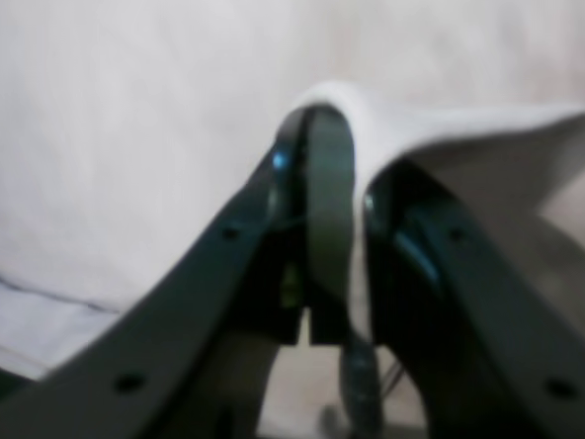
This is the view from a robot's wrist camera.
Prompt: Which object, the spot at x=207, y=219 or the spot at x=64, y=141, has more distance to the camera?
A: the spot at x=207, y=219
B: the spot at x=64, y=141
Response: B

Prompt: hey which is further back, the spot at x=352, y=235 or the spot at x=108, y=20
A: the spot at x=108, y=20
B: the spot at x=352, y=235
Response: A

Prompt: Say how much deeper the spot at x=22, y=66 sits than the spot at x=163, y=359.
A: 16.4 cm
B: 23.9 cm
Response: B

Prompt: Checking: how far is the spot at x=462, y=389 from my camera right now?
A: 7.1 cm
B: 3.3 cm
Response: A

